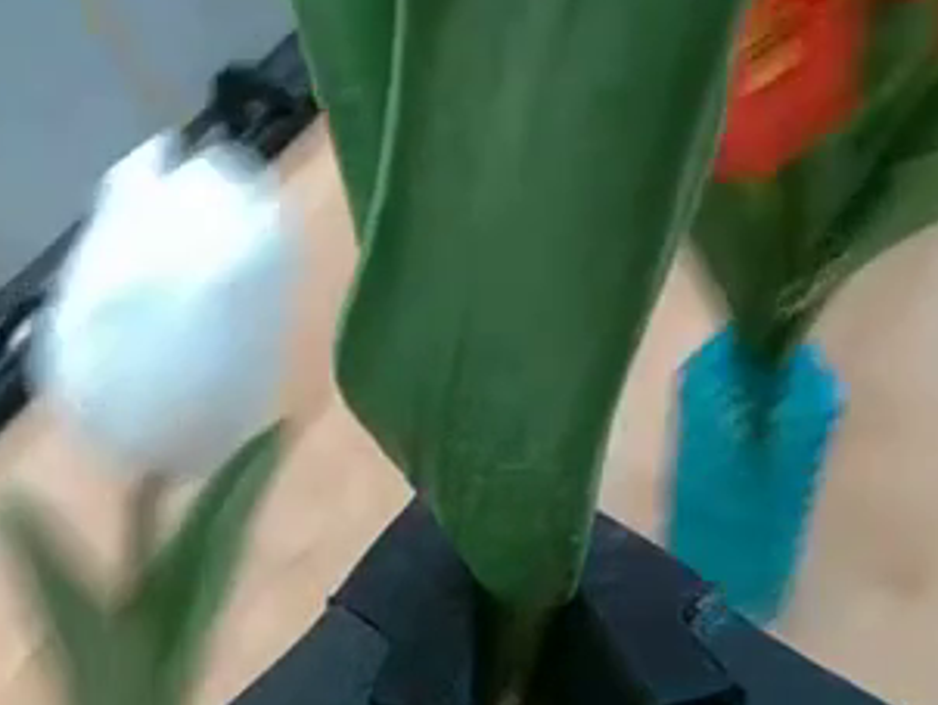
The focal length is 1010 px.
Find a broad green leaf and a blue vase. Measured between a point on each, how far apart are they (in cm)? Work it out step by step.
Broad green leaf: pixel (486, 240), depth ≈ 7.4 cm
Blue vase: pixel (756, 411), depth ≈ 33.6 cm
Gap across the image ≈ 11.9 cm
Depth gap = 33.6 - 7.4 = 26.2 cm
Distance = √(gap across the image² + depth gap²) = √(11.9² + 26.2²) = 28.8 cm
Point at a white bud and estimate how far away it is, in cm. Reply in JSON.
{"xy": [163, 343], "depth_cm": 12.9}
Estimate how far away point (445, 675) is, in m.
0.06
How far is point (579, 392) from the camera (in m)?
0.08
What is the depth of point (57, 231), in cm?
219.5
